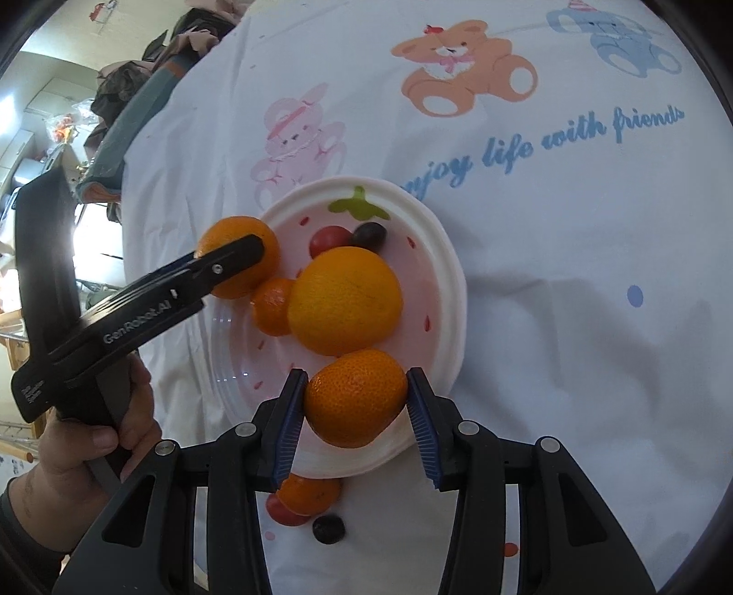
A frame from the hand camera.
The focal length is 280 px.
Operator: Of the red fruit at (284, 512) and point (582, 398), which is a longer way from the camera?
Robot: the red fruit at (284, 512)
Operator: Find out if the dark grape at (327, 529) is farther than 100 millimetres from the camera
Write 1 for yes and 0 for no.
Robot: 1
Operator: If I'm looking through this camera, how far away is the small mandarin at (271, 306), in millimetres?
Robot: 174 millimetres
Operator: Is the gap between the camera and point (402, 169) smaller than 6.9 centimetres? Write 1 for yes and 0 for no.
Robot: 0
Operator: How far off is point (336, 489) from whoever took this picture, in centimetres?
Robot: 15 centimetres
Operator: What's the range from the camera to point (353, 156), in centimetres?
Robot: 19 centimetres
